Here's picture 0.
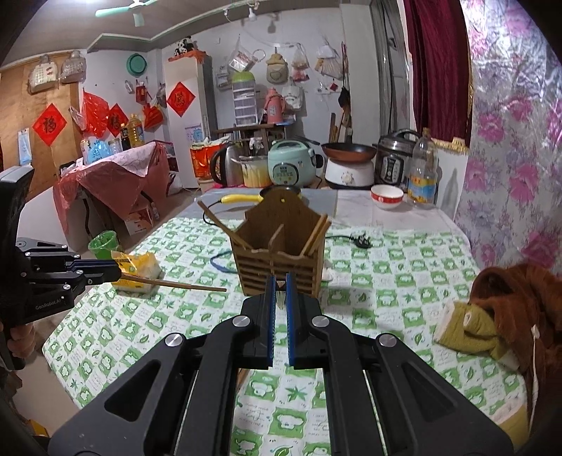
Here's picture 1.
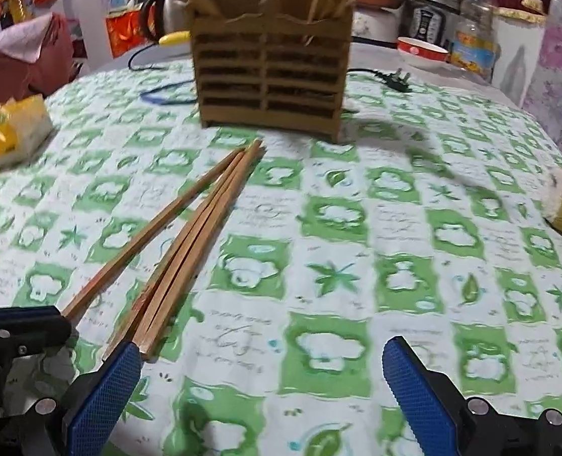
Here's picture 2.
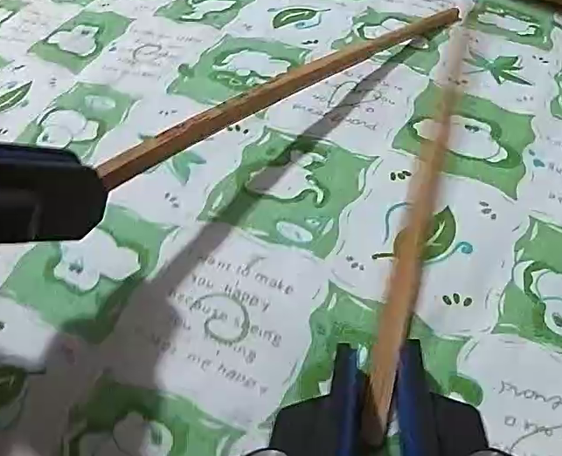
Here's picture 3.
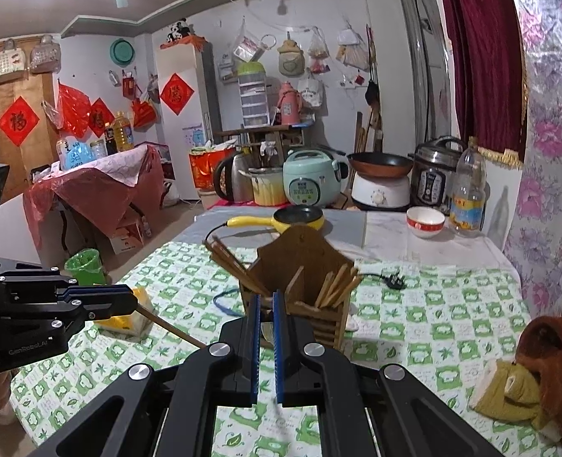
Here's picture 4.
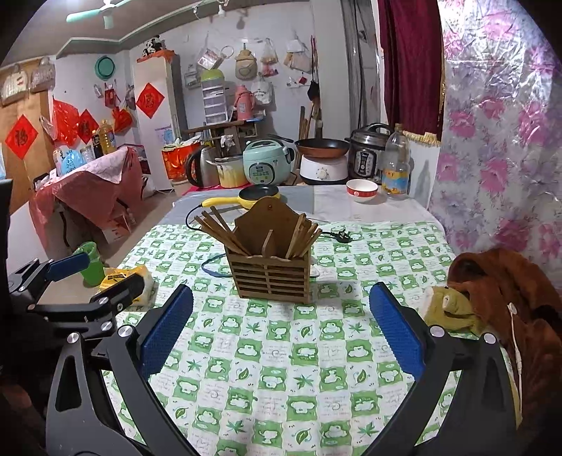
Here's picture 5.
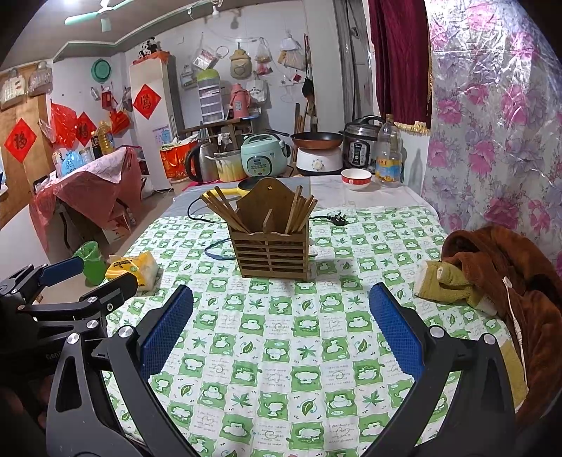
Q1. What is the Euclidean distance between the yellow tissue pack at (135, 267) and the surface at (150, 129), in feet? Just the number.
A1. 7.8

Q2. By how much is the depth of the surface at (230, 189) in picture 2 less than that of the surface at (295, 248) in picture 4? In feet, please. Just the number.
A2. 0.5

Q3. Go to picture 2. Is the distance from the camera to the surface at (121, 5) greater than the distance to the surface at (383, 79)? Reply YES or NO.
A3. YES

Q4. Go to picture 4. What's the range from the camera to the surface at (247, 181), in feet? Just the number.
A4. 3.5

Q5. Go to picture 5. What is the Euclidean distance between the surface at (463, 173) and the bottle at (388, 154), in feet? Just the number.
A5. 1.1

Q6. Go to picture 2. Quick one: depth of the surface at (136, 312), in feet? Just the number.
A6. 0.5

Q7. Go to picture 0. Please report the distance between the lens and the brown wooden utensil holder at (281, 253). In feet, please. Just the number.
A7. 1.1

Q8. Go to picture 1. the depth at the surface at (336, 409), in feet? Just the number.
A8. 0.4

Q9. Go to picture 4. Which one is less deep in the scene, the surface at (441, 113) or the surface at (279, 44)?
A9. surface at (441, 113)

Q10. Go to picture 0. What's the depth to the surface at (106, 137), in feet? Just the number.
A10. 5.8

